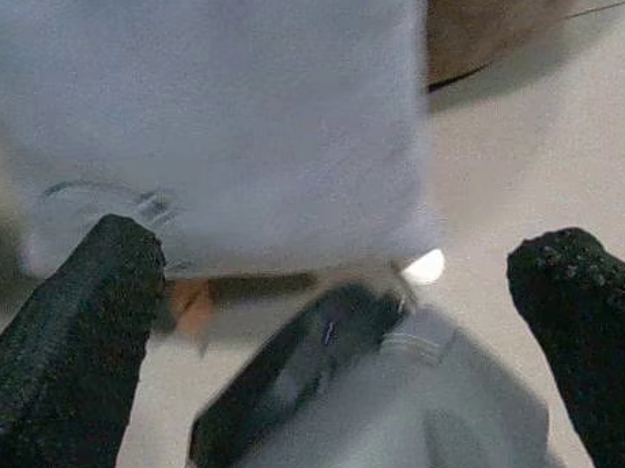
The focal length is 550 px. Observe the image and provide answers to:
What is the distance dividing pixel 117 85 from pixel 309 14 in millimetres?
91

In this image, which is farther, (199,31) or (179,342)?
(179,342)

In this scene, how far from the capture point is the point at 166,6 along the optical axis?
0.226 meters

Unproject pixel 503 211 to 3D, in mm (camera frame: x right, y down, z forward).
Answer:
(174, -21, 516)

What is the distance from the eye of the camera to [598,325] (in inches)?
3.21

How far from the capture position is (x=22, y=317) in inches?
2.77

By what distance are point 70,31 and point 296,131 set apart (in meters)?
0.111

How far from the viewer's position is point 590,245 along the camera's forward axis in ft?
0.304

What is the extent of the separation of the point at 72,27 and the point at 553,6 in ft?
1.607

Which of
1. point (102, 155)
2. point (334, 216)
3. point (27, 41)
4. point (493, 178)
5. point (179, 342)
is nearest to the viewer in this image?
point (27, 41)

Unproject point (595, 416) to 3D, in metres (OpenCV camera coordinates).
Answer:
(0.041, 0.027, 0.083)

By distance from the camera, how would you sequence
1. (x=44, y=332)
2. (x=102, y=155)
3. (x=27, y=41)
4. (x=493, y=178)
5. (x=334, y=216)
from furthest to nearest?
(x=493, y=178) → (x=334, y=216) → (x=102, y=155) → (x=27, y=41) → (x=44, y=332)

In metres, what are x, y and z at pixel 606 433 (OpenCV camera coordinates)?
(0.041, 0.028, 0.081)

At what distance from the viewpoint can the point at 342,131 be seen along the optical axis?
0.285 metres

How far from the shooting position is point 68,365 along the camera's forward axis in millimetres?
67

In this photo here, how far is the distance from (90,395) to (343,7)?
0.215 m

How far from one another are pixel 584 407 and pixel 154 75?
215mm

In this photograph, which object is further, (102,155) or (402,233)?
(402,233)

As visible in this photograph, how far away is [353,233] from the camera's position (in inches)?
13.19

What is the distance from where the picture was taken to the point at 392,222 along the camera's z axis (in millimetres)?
341

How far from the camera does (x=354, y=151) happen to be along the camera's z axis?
29.6cm

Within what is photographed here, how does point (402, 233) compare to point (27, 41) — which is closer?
point (27, 41)

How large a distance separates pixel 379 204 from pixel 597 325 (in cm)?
24.8
